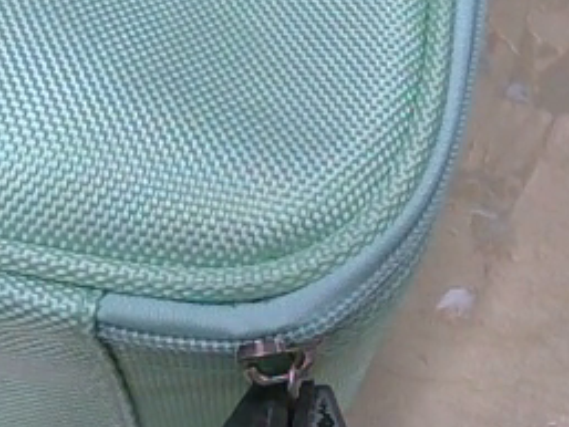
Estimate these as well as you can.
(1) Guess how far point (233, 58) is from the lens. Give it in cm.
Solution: 14.6 cm
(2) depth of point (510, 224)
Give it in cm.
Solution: 24.1 cm
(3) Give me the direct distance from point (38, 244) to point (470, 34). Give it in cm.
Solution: 8.5 cm
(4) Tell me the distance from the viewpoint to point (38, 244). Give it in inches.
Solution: 5.2 in
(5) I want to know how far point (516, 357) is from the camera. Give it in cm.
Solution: 22.0 cm
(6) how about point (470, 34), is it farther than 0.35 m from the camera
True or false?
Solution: false
